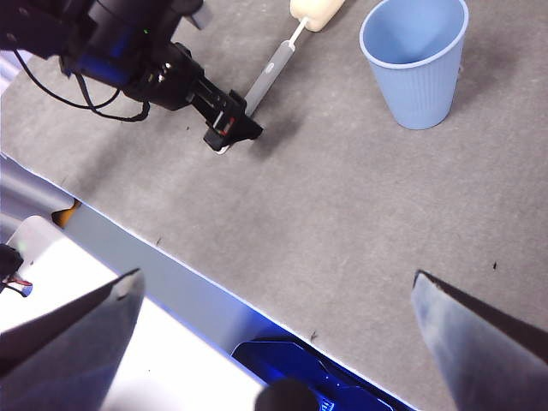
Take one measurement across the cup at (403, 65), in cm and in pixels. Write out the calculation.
True size ≈ 7.3 cm
Edge pixels: (370, 65), (460, 65)
Apparent size = 460 - 370 = 90 px
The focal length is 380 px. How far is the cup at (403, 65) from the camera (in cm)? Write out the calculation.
Distance = focal length · true size / apparent size = 380 · 7.3 / 90 = 30.8 cm
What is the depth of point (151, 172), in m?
0.504
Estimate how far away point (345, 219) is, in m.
0.375
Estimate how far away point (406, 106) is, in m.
0.344
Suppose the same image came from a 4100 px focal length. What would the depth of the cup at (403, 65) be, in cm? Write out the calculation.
Distance = focal length · true size / apparent size = 4100 · 7.3 / 90 = 332.6 cm
